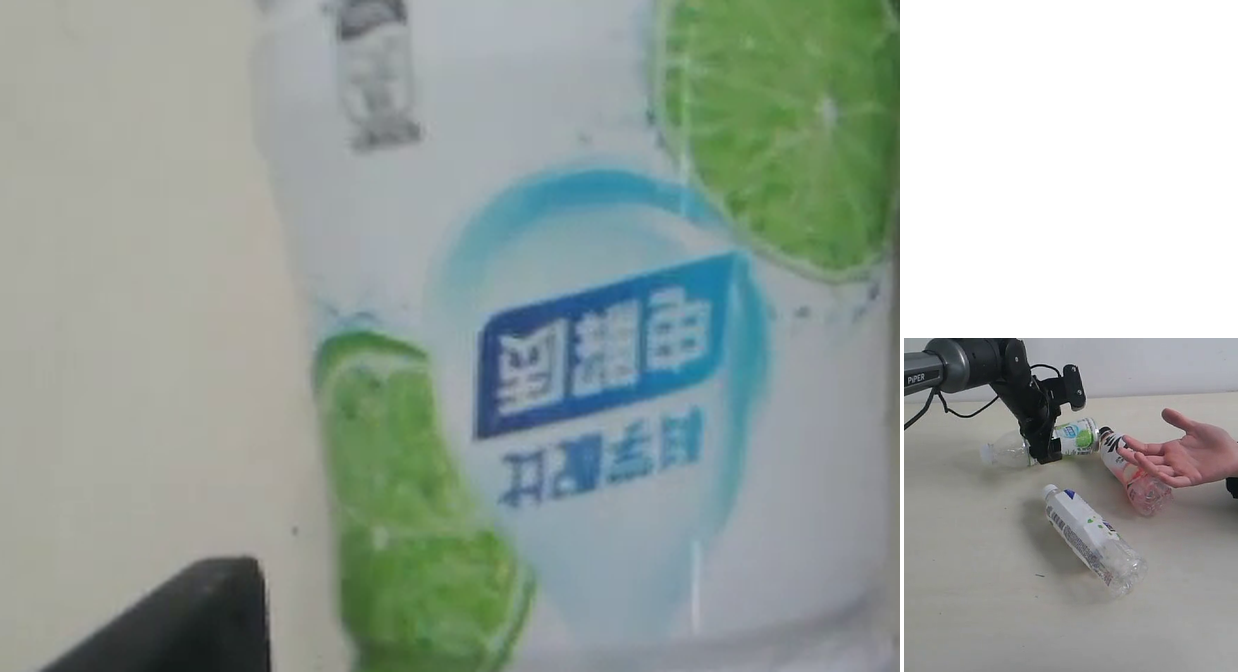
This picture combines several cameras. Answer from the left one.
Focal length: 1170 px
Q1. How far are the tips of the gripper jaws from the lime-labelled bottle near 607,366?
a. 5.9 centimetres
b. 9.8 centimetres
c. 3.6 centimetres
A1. c

